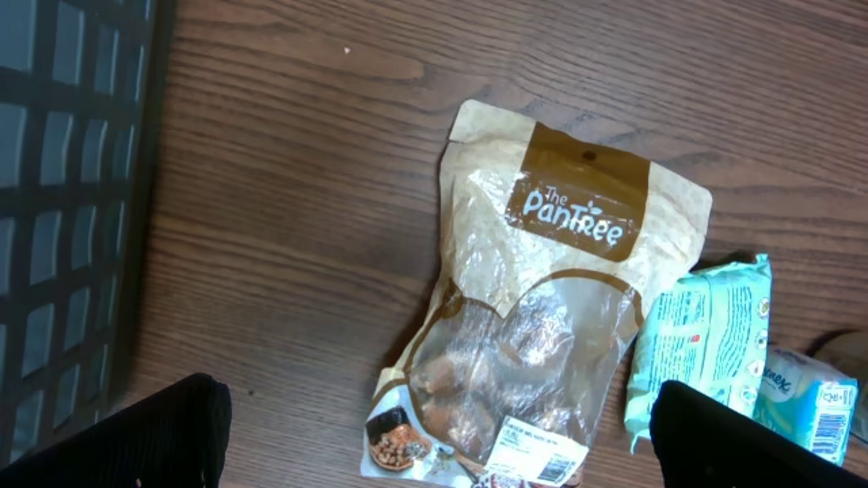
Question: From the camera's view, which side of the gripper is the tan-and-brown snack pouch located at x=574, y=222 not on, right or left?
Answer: left

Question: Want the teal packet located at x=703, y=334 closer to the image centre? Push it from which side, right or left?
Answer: right

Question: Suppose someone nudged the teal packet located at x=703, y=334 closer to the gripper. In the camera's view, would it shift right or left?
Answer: left

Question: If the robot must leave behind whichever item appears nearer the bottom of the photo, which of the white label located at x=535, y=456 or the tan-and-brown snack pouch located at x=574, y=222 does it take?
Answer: the tan-and-brown snack pouch

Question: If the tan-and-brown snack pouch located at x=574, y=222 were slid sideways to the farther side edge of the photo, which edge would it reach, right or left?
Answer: left

